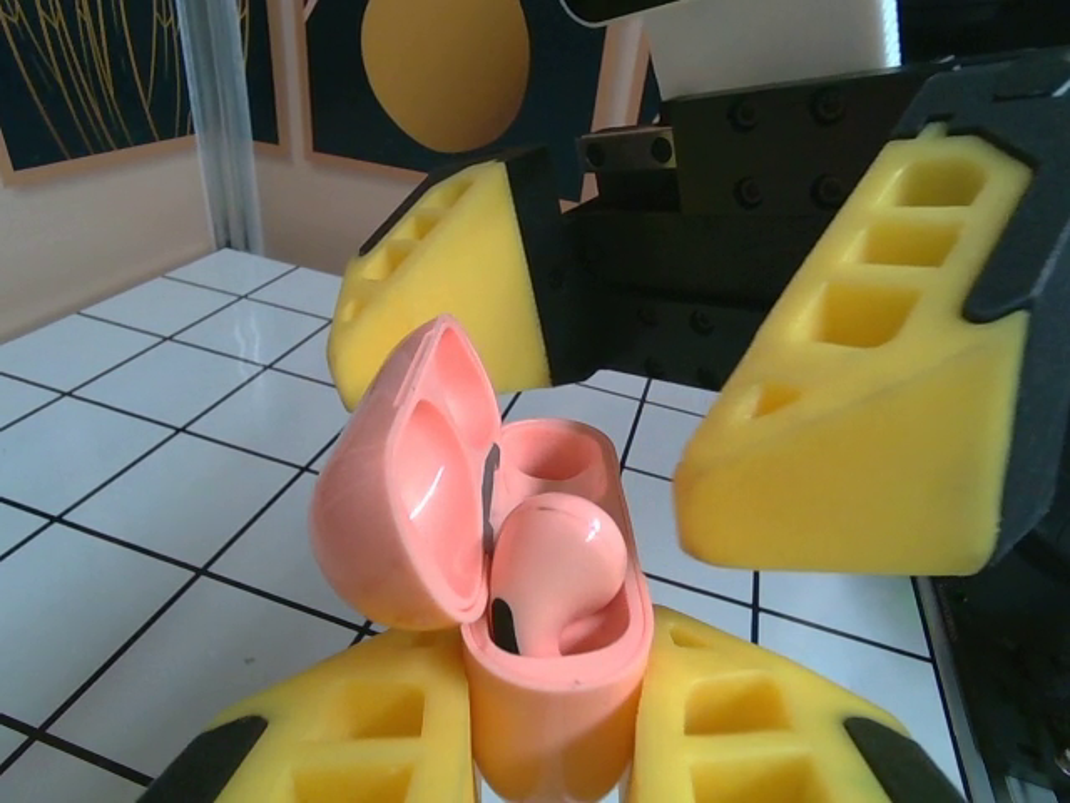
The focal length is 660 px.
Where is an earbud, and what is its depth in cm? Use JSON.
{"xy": [559, 564], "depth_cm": 6.9}
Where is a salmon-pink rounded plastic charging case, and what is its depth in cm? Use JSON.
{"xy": [425, 475], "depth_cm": 7.4}
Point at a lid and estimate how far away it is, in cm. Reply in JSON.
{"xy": [392, 509], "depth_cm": 6.0}
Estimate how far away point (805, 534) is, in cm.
7.6
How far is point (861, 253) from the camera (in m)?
0.084
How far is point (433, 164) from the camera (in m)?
0.698
